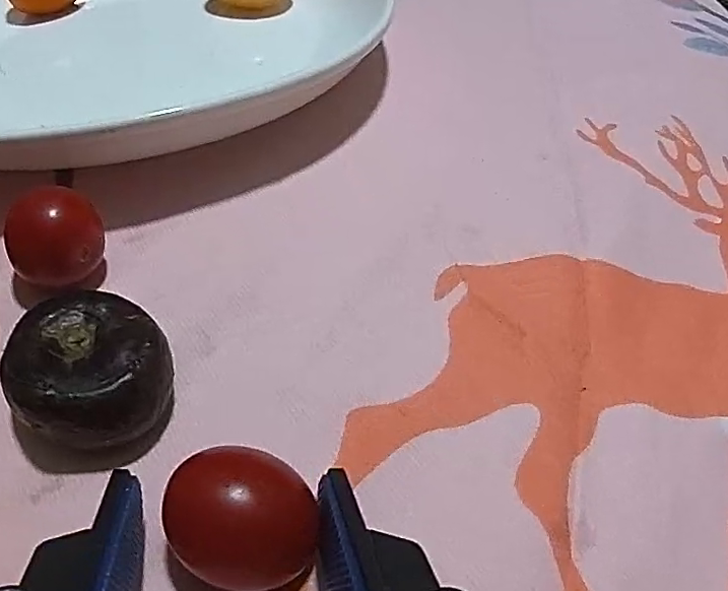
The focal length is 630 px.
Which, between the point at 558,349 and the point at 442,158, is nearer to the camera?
the point at 558,349

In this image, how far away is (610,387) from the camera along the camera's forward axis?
0.16m

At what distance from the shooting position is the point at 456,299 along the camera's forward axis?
17.9cm

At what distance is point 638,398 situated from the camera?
0.16 metres

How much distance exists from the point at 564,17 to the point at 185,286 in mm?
309

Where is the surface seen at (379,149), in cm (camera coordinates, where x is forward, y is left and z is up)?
(23.0, -0.7, 5.4)

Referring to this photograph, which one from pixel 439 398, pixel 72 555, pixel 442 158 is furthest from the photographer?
pixel 442 158

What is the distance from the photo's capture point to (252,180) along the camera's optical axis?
211mm

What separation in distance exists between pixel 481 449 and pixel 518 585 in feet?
0.11

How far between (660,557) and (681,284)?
0.10m

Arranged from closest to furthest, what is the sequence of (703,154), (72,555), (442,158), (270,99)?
(72,555)
(270,99)
(442,158)
(703,154)

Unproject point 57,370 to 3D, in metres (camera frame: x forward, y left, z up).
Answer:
(0.125, 0.067, -0.016)

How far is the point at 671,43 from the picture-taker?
0.35 m

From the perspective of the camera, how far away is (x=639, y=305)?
187 millimetres

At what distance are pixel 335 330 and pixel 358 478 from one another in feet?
0.14

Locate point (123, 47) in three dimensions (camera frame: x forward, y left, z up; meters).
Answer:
(0.266, 0.109, 0.121)

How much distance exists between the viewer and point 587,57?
0.31 meters

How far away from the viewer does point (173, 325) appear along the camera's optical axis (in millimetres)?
164

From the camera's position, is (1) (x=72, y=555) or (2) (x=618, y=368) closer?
(1) (x=72, y=555)

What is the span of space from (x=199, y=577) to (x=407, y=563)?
0.140 ft

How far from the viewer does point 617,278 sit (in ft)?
0.63

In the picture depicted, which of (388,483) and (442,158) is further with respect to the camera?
(442,158)

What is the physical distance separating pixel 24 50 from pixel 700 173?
1.060ft
